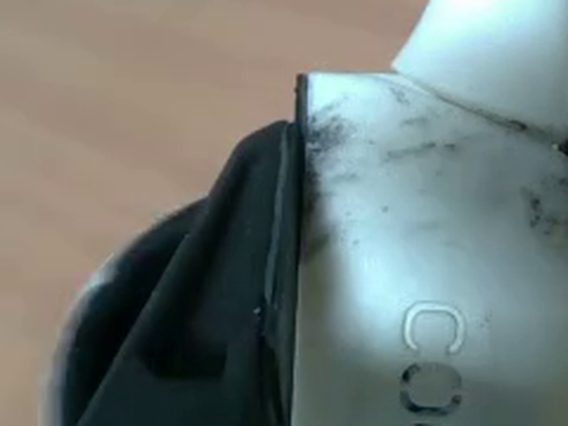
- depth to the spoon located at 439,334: 11.3 cm
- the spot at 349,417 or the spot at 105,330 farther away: the spot at 105,330
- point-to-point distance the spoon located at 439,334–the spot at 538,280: 1.7 cm
